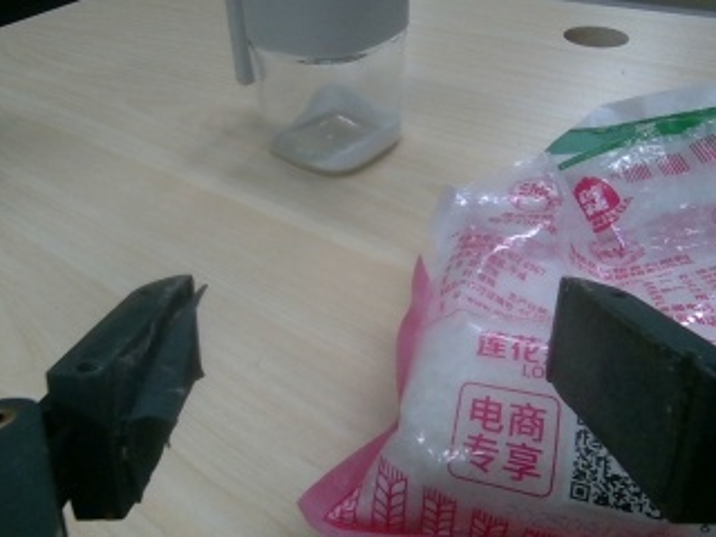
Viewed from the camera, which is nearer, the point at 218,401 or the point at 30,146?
the point at 218,401

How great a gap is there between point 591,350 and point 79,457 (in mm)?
82

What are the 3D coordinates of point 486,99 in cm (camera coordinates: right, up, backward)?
(8.8, 11.6, -34.0)

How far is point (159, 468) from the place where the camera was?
16.0 centimetres

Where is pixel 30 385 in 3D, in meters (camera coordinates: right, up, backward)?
(-0.129, -0.046, -0.183)

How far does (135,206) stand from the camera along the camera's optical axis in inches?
10.35

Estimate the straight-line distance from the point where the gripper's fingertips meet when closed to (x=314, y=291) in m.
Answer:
0.105

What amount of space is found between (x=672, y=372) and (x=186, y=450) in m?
0.147

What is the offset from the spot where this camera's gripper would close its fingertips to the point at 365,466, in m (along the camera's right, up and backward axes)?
(0.000, -0.050, -0.025)

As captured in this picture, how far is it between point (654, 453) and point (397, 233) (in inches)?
6.95

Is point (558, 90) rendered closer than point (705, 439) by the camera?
No

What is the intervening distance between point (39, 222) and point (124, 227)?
2.00 inches

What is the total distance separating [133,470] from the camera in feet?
0.219

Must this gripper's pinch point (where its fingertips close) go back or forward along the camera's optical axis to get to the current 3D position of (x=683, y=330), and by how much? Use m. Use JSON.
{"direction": "back", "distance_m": 0.037}

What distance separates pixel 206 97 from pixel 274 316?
22.6cm

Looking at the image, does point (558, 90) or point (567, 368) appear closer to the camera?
point (567, 368)

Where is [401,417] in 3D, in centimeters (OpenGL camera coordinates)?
(1.2, -4.1, -13.4)

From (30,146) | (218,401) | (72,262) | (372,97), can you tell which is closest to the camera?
(218,401)

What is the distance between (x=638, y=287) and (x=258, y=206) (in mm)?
180

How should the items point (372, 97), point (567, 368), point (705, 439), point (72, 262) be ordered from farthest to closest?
point (372, 97)
point (72, 262)
point (567, 368)
point (705, 439)

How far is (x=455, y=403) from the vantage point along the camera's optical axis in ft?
0.423

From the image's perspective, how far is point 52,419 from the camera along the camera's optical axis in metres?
0.061

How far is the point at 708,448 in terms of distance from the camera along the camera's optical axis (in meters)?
0.067

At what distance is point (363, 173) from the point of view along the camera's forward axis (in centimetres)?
28.0

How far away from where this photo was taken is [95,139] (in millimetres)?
318

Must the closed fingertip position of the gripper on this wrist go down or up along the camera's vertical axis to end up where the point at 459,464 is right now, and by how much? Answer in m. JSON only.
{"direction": "down", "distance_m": 0.042}

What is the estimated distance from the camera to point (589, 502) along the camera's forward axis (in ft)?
0.372
